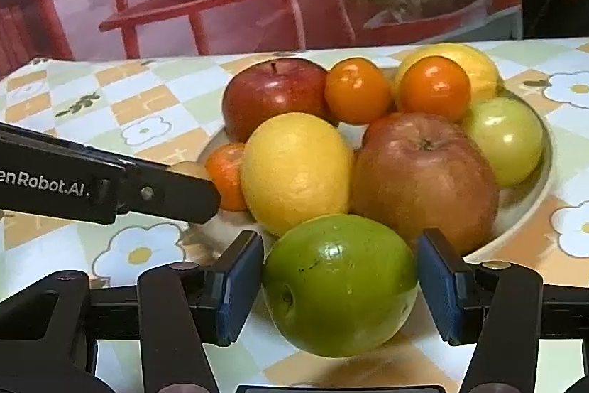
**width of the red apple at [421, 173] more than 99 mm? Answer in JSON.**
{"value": false}

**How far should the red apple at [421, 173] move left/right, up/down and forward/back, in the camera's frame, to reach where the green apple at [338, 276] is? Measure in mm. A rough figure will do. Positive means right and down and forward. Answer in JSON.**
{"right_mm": -32, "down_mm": 19, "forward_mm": -72}

